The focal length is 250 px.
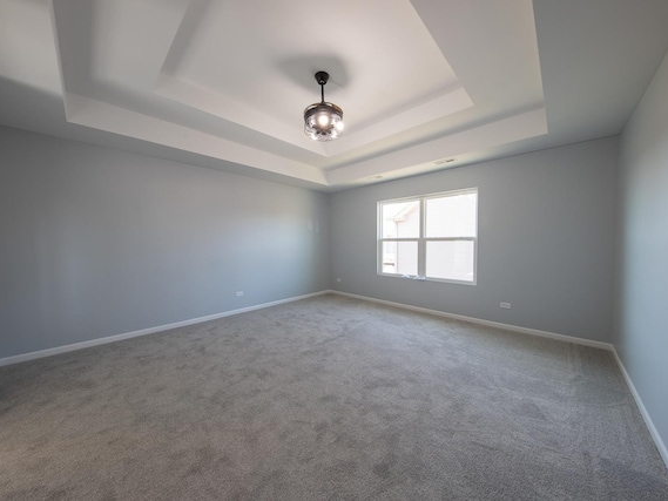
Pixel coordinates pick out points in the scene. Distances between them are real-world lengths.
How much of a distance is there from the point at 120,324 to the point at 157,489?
2.88 m

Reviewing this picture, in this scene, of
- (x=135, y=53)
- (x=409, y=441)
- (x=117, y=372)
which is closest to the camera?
(x=409, y=441)

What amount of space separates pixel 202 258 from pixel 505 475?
14.2 feet

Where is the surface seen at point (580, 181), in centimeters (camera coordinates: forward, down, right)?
(310, -85, 304)

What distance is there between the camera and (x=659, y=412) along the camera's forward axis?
1627mm

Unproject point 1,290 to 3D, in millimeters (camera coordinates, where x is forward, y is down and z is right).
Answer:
(2757, 432, -3579)

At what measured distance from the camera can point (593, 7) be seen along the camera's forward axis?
1.37 metres

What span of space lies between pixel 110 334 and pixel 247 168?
3.01 meters

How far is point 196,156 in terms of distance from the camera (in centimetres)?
363

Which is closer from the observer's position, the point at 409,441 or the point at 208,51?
the point at 409,441

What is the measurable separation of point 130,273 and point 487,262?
17.0 ft

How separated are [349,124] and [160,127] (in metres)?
2.45

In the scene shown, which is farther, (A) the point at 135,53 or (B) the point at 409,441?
(A) the point at 135,53

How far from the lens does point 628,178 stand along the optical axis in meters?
2.48

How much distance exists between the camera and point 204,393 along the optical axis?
221 centimetres

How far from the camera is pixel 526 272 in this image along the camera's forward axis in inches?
139

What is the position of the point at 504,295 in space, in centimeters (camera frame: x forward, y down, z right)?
(371, 66, 251)

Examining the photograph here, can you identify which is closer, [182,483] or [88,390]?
[182,483]

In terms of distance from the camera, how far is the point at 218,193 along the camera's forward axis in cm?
434

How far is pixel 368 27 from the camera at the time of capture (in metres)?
1.98

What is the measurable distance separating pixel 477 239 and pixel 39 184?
5.75m

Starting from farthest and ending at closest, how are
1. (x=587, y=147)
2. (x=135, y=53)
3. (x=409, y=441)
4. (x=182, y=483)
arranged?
(x=587, y=147) > (x=135, y=53) > (x=409, y=441) > (x=182, y=483)

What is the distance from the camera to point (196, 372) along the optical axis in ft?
8.43
